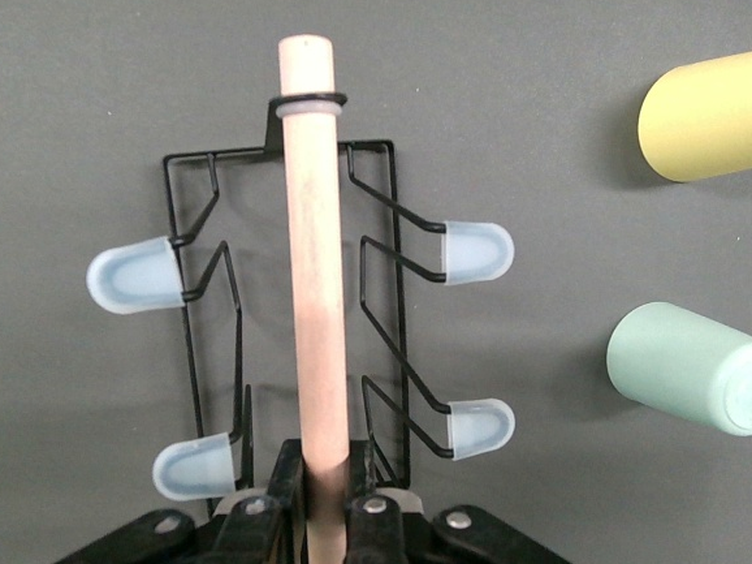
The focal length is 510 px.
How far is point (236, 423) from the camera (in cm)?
28.8
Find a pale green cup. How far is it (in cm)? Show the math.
Location: (675, 361)
Edge pixels: (678, 415), (714, 322)
Size in the image = √((714 - 678)² + (415 - 322)²) = 100 px
Physical size ≈ 6.1 cm
Depth = focal length · physical size / size in the image = 510 · 6.1 / 100 = 31.1 cm
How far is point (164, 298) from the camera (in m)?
0.155
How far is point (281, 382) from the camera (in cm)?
32.5
